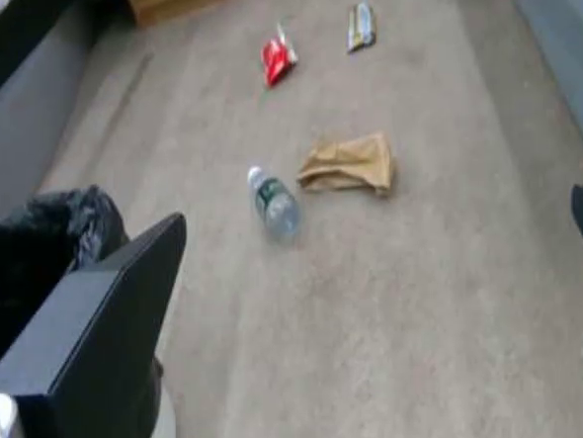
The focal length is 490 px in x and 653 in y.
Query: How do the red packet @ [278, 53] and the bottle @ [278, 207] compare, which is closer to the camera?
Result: the bottle
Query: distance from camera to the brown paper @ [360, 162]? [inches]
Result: Its depth is about 33.8 in.
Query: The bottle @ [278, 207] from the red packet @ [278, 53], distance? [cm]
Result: I get 48.4 cm.
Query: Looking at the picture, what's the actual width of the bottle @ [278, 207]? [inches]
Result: Something like 2.4 in.
